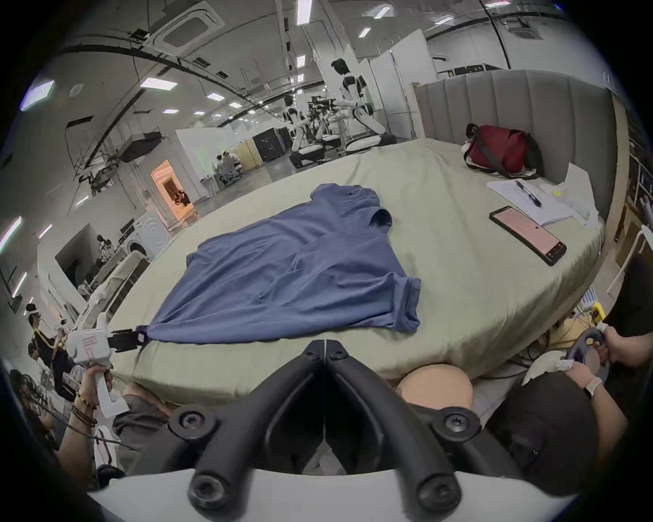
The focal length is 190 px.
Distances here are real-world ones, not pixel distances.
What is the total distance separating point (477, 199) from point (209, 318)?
0.61 metres

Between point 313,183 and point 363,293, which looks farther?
point 313,183

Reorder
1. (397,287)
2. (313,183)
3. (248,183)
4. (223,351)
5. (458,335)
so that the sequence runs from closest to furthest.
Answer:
1. (458,335)
2. (397,287)
3. (223,351)
4. (313,183)
5. (248,183)

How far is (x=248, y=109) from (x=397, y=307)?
8.83 metres

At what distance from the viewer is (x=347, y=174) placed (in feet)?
2.36

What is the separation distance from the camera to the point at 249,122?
604.5 centimetres

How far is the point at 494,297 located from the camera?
181mm

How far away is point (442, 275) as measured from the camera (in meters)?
0.24

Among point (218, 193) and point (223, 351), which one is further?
point (218, 193)

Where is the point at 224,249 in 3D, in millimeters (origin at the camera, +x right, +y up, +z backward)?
(-307, 36, -525)

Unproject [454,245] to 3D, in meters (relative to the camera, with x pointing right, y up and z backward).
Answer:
(0.207, 0.025, -0.268)

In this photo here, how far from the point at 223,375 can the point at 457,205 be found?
1.738 feet

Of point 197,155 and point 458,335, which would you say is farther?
point 197,155

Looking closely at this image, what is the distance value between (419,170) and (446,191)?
0.20 m

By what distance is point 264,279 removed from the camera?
0.34m

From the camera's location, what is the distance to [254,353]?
23.8 centimetres

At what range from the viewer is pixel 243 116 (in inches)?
230.25

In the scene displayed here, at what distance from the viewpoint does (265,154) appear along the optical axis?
22.962 ft

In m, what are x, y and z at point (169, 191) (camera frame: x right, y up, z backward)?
(-6.224, 2.784, -5.658)

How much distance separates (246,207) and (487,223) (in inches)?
36.54

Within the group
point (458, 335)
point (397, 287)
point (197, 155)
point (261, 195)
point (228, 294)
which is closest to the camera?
point (458, 335)

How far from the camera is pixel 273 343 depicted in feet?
0.80

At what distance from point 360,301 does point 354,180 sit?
0.51 m
